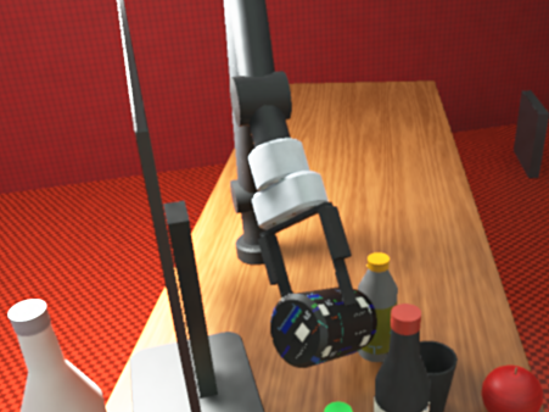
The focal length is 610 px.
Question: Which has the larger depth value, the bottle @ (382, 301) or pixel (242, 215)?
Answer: Pixel (242, 215) is more distant.

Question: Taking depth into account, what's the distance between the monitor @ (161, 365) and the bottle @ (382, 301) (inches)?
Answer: It comes to 13 in.

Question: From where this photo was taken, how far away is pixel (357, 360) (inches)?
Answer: 35 in.

